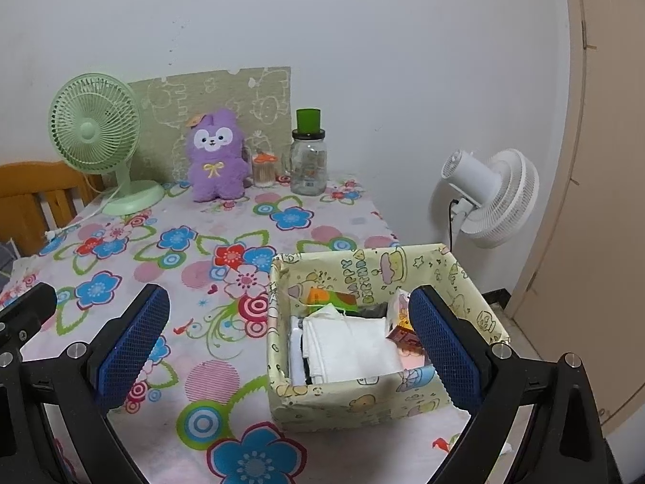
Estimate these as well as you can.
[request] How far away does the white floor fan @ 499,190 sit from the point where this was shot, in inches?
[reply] Approximately 24.6 in.
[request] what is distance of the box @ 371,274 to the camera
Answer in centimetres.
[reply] Approximately 30.8 cm.
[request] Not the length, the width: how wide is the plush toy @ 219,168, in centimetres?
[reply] Approximately 12.6 cm.
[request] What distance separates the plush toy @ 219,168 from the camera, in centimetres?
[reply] Approximately 63.4 cm.
